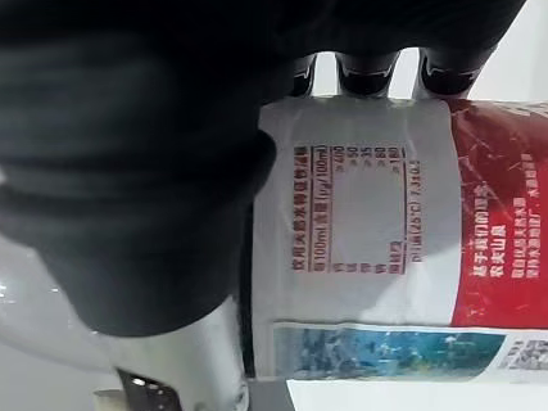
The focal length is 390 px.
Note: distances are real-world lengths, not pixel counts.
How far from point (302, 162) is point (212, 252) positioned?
0.102 feet

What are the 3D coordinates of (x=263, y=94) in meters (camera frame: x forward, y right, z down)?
(0.058, -0.001, -0.016)

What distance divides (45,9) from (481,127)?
0.079 meters

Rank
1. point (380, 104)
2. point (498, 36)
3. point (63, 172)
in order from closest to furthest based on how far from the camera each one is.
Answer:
point (63, 172), point (498, 36), point (380, 104)

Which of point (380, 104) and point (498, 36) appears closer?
point (498, 36)

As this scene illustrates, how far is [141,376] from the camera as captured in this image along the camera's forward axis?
0.067 meters

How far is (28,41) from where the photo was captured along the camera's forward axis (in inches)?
1.55

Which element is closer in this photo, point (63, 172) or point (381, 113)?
point (63, 172)

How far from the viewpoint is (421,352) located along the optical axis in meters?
0.075

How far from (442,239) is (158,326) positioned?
53mm

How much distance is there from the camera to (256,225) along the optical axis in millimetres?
76

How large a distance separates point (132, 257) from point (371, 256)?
4.3 centimetres

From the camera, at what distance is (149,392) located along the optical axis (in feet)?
0.228

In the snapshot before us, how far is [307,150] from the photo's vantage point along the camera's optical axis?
3.18 inches

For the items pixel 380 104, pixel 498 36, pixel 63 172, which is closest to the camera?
pixel 63 172

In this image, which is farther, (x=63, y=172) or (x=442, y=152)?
(x=442, y=152)

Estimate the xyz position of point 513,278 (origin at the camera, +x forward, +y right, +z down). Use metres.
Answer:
(0.071, 0.046, 0.014)

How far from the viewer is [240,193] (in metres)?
0.057

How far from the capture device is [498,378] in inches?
2.97

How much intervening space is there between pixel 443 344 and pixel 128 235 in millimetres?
63

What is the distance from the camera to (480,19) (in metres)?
0.061

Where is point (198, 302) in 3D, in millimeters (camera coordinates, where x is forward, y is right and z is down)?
(60, -12, 15)

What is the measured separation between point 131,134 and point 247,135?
0.63 inches
